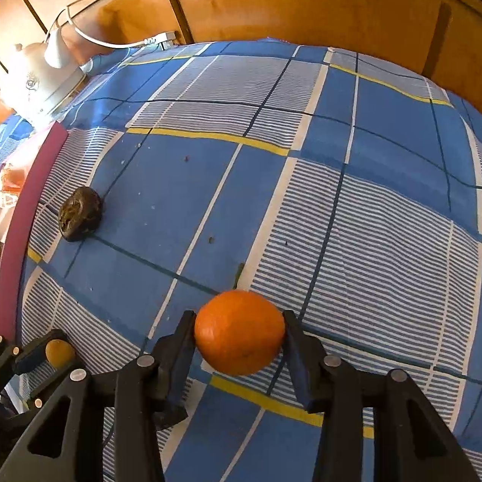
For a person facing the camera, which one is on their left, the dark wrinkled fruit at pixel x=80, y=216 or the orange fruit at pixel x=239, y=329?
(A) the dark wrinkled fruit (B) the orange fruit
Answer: (B) the orange fruit
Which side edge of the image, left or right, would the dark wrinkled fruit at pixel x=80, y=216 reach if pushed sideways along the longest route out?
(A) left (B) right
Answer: (B) right
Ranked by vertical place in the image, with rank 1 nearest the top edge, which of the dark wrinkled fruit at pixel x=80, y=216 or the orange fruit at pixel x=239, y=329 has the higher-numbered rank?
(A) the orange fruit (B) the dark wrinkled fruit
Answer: (A) the orange fruit
